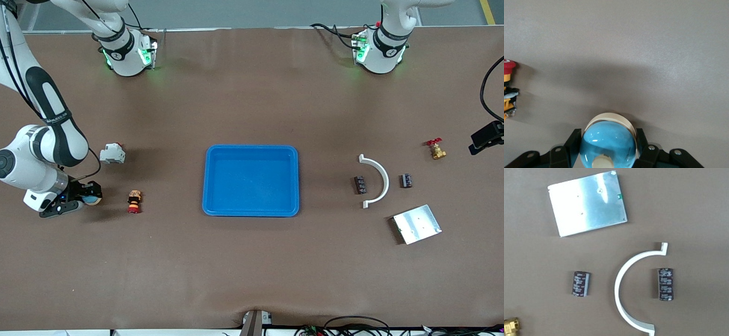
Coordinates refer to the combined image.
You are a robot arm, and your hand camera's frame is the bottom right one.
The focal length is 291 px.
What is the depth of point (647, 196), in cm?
57.9
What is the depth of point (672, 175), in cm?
57.5
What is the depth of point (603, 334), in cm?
60.4
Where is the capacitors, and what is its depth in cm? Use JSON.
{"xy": [579, 282], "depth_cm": 56.6}
